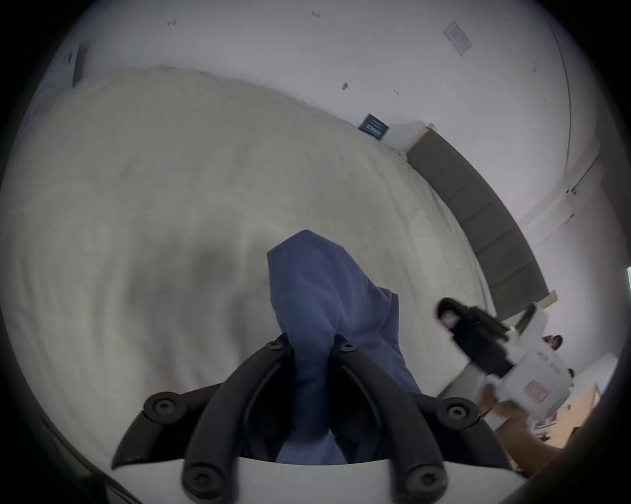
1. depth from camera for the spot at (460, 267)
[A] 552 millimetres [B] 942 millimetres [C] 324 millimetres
A
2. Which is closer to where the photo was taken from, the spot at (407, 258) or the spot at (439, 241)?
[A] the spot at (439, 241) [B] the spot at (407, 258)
B
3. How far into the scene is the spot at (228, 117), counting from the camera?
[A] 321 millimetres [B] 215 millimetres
A
